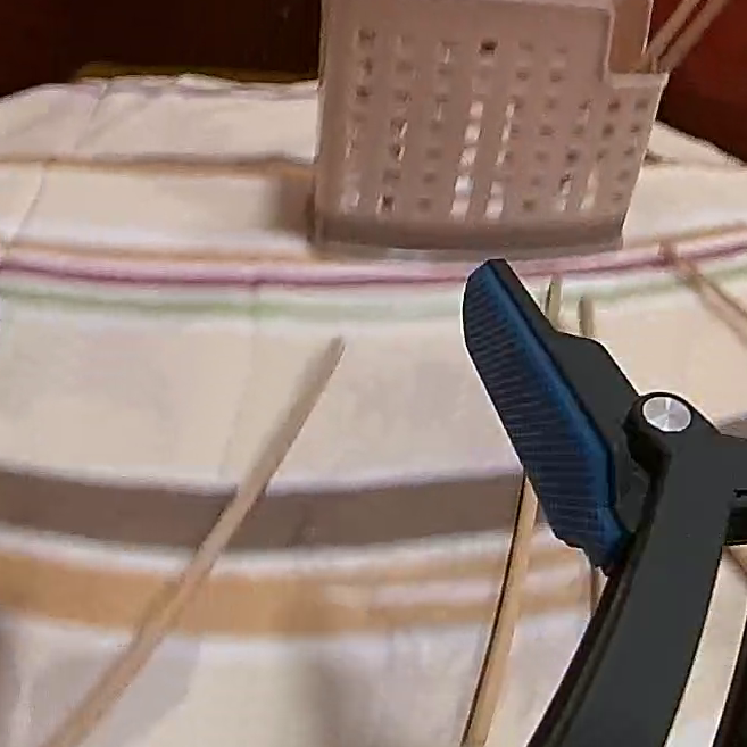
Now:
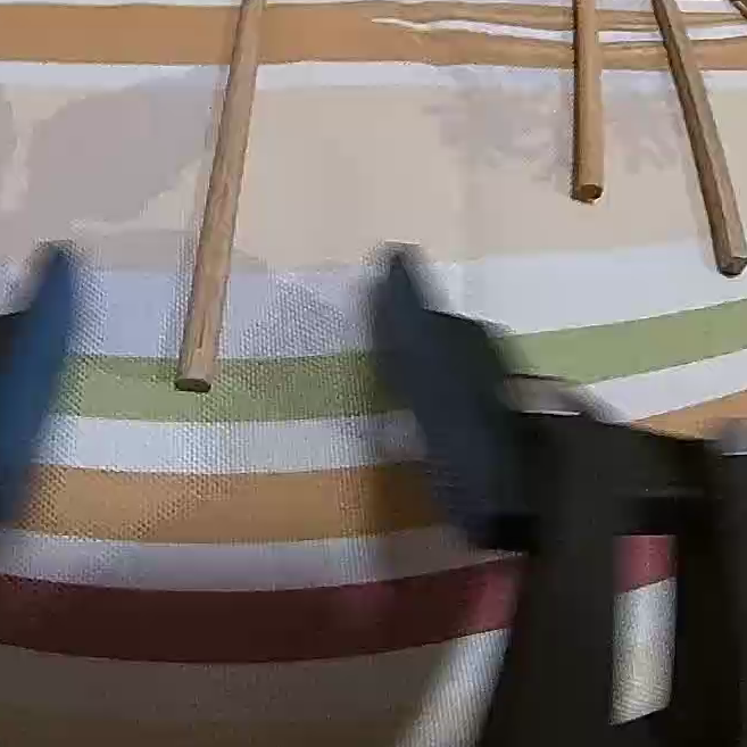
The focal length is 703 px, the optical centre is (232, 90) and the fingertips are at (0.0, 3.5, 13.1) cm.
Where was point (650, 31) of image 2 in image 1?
[578, 565]
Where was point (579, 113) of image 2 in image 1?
[485, 670]
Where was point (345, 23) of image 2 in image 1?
[292, 594]
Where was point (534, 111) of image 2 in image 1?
[446, 673]
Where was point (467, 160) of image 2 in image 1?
[374, 723]
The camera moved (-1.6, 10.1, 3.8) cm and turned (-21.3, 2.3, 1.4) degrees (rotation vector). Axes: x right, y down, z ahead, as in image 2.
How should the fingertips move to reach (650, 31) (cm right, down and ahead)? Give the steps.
In image 1: (578, 565)
Lens distortion: too large to triangulate
Depth by eye ≈ 18.9 cm
Right of the camera ≈ 12.9 cm
Down from the camera ≈ -1.8 cm
From the fingertips = (right, down, depth) - fingertips = (12.9, -1.8, 18.9) - (0.0, 3.5, 13.1) = (12.9, -5.3, 5.8) cm
If I closed now, would that point be between the fingertips? no
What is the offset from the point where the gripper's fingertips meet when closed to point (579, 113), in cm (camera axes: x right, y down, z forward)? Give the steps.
In image 1: (485, 670)
Lens distortion: too large to triangulate
Depth by eye ≈ 16.1 cm
Right of the camera ≈ 8.7 cm
Down from the camera ≈ 0.6 cm
From the fingertips = (right, down, depth) - fingertips = (8.7, 0.6, 16.1) - (0.0, 3.5, 13.1) = (8.7, -2.9, 3.0) cm
If I closed now, would that point be between the fingertips? no
